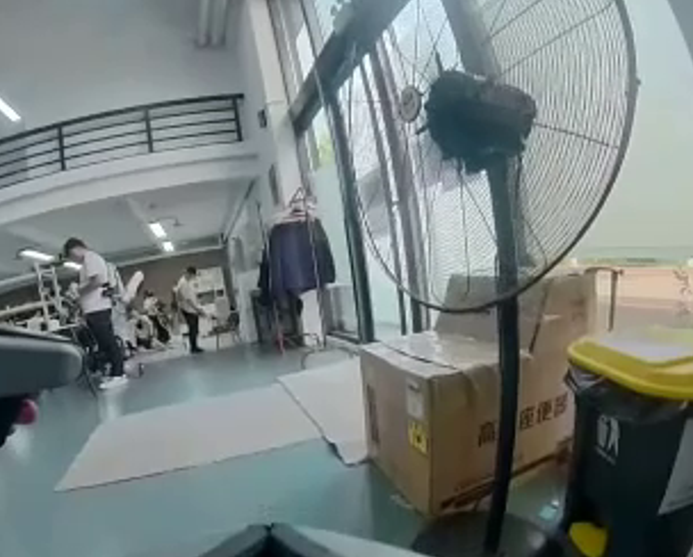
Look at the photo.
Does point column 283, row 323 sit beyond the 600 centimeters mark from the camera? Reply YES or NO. NO
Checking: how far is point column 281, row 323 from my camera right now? Approximately 389 centimeters
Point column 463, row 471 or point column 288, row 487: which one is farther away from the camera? Point column 288, row 487
